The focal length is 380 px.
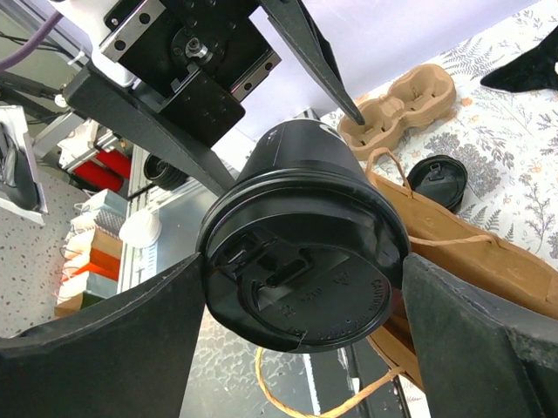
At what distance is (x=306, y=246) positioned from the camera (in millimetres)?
129

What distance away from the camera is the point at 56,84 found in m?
1.277

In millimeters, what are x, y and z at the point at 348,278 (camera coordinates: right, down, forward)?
(25, 25, 136)

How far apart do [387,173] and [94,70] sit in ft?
1.861

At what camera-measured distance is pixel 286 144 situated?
0.595 feet

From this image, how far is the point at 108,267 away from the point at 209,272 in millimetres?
2276

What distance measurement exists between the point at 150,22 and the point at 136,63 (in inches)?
0.95

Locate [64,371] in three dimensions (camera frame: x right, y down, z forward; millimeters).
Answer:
(-35, 27, 63)

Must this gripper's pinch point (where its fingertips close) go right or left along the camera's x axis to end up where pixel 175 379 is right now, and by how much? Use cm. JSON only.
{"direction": "left", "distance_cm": 4.1}

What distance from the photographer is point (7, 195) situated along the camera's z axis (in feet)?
2.285

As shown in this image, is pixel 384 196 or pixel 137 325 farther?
pixel 384 196

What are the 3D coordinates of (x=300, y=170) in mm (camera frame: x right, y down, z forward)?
(8, -14, 135)

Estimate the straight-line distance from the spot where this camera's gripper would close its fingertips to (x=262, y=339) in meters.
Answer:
0.037

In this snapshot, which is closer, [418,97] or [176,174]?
[418,97]

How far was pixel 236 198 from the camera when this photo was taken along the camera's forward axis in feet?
0.446

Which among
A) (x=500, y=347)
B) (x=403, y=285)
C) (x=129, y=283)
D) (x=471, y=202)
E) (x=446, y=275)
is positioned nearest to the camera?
(x=500, y=347)

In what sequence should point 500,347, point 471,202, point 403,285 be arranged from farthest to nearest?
point 471,202, point 403,285, point 500,347

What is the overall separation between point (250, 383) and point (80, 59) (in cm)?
65.0

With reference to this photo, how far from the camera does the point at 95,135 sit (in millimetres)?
1387

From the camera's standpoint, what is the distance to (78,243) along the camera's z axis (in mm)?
2232

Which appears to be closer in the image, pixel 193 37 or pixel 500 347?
pixel 500 347

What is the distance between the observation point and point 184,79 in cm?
23.5

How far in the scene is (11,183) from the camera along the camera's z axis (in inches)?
26.16

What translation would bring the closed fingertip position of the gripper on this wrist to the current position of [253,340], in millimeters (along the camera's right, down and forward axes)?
(-20, 34, 6)

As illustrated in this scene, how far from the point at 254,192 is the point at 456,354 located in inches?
3.19

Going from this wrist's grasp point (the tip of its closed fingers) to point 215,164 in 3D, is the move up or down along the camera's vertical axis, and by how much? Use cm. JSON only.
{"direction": "up", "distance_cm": 5.0}

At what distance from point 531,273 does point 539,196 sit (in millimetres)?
364
